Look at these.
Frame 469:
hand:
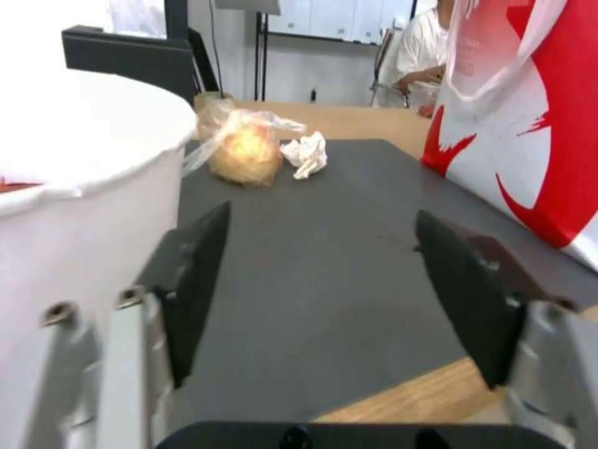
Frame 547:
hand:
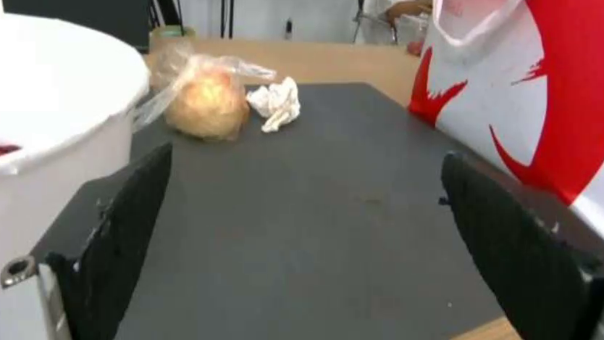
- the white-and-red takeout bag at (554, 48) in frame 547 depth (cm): 32
